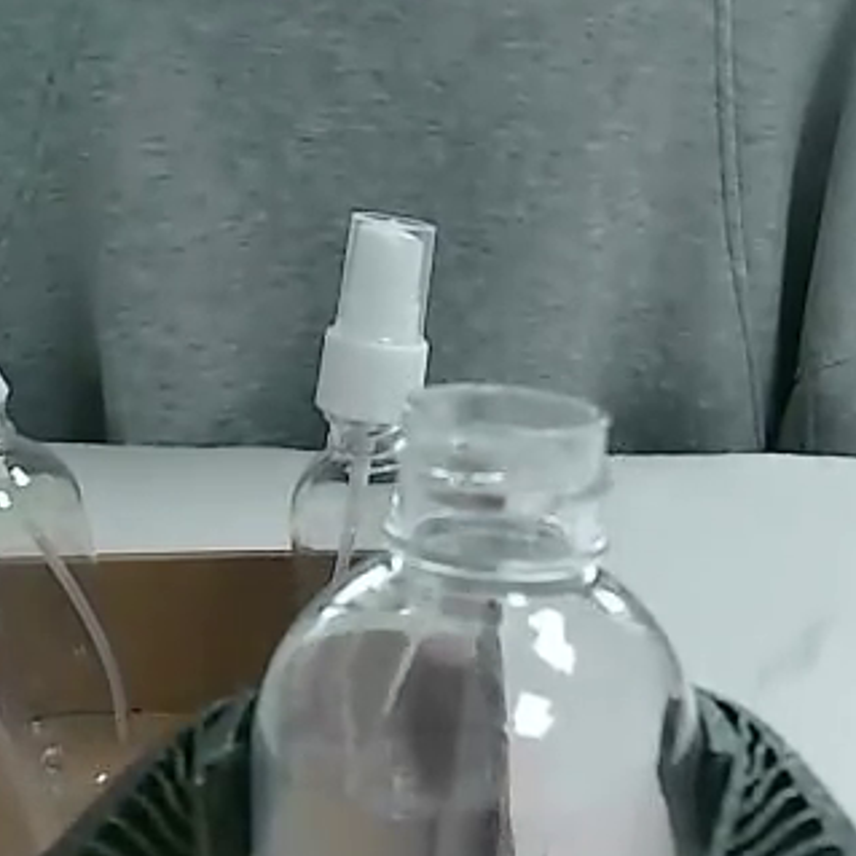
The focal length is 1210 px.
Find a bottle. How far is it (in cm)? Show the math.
Location: (476, 712)
Edge pixels: (256, 788), (664, 794)
Apparent size = √((664 − 256)² + (794 − 788)²) = 408 px
Physical size ≈ 4.2 cm
Depth = focal length × physical size / apparent size = 1210 × 4.2 / 408 = 12.5 cm
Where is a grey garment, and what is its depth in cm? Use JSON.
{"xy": [672, 127], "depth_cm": 45.8}
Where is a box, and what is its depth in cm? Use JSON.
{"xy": [194, 623], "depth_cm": 34.5}
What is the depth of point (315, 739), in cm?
12.0
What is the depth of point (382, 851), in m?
0.118
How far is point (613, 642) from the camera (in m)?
0.122
